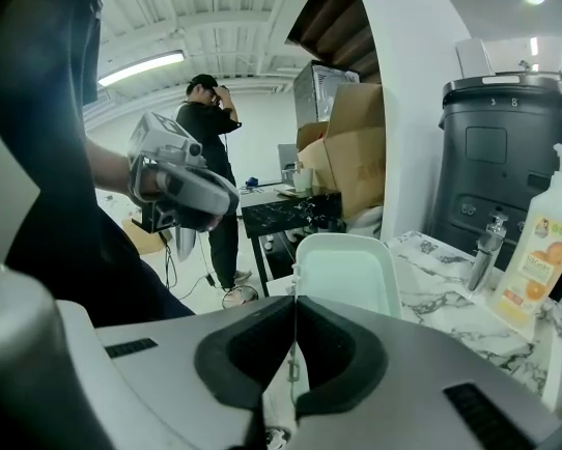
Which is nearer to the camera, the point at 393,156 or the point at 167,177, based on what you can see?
the point at 167,177

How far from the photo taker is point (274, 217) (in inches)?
27.97

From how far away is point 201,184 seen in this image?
0.156 metres

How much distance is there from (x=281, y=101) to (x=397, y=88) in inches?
110.80

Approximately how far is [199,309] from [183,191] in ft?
4.764

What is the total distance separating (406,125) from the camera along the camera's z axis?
0.502 m

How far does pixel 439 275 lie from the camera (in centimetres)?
25.0

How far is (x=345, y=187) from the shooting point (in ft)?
2.563

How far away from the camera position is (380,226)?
3.556 ft

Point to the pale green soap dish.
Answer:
[346, 272]

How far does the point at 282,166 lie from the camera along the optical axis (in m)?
2.877

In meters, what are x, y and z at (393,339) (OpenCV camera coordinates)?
(0.041, 0.045, 0.044)

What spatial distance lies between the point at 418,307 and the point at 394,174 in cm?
59.1

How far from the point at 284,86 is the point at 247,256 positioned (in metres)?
2.954

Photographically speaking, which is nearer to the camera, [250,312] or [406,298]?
[250,312]

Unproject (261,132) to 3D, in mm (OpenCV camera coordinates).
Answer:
(-393, -1744, 2707)

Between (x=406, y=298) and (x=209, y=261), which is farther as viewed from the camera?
(x=209, y=261)

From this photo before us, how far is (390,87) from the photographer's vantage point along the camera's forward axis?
18.32 inches
